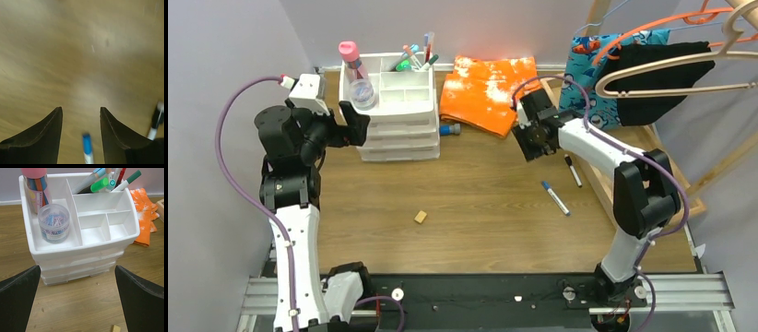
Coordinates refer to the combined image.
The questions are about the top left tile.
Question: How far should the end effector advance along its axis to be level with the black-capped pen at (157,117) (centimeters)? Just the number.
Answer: 4

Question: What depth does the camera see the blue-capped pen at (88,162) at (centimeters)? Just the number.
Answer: 25

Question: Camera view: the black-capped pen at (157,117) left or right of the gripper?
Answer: right

